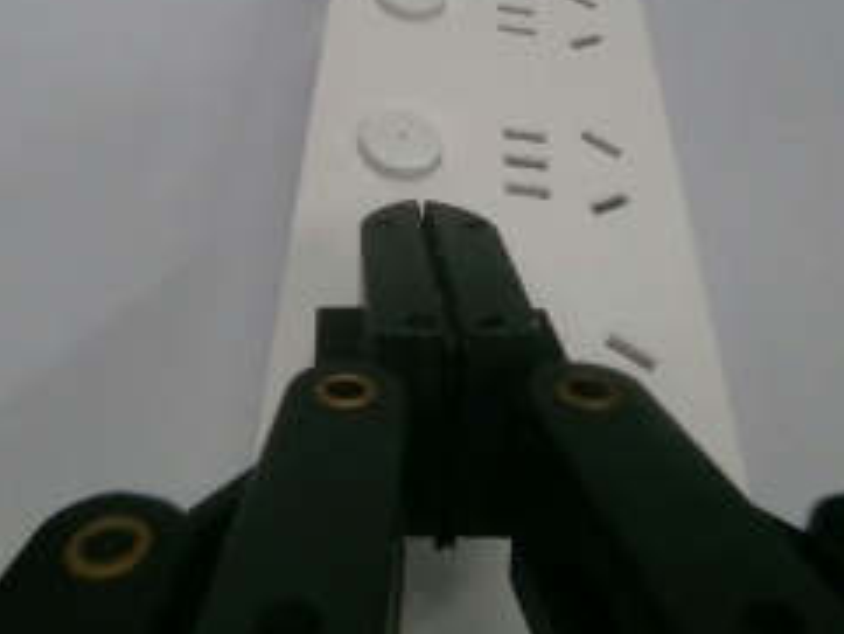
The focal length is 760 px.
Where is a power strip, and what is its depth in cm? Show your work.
Position in the image: (488, 96)
Endpoints: (304, 164), (683, 210)
Size in pixels = √((683 − 304)² + (210 − 164)²) = 382 px
Physical size ≈ 6.5 cm
Distance from the camera = focal length × physical size ÷ size in pixels = 760 × 6.5 ÷ 382 = 12.9 cm
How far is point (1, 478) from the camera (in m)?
0.123
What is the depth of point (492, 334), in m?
0.077
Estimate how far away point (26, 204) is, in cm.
15.5
